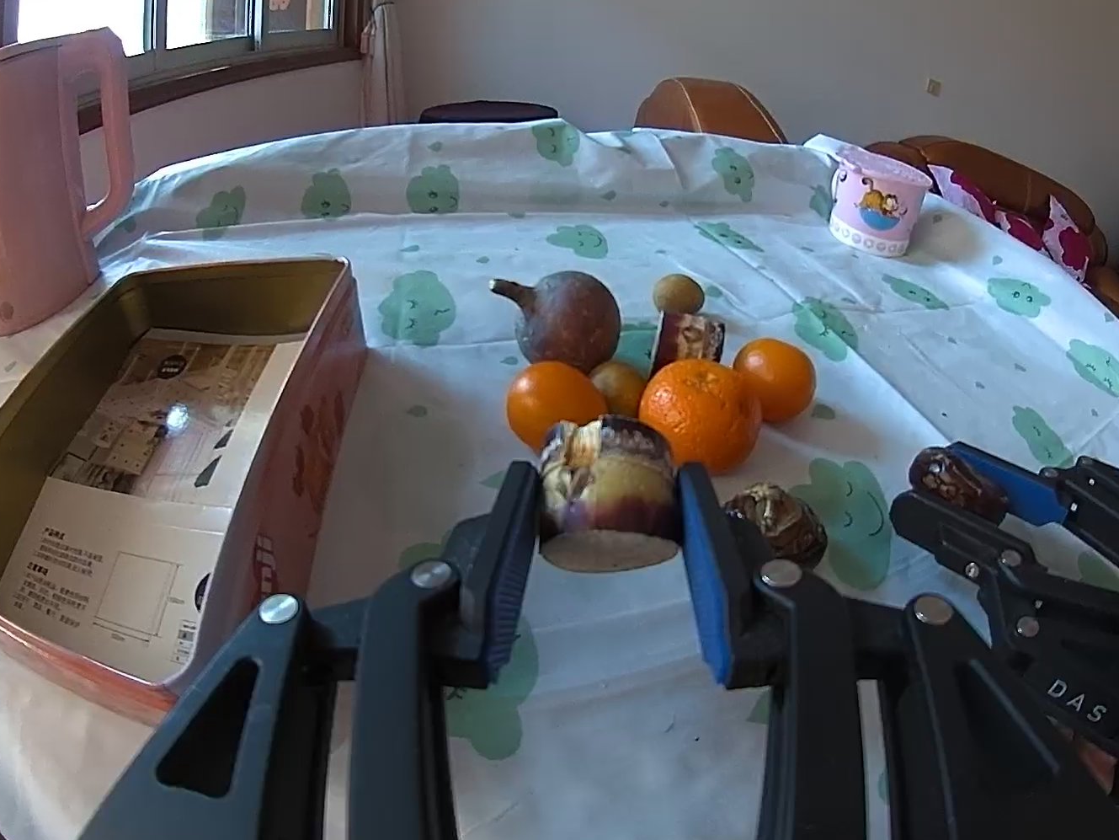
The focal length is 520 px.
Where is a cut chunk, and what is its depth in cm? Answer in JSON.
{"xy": [609, 499], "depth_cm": 10.1}
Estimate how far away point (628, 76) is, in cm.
224.3
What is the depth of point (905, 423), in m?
0.22
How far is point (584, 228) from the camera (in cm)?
39.6
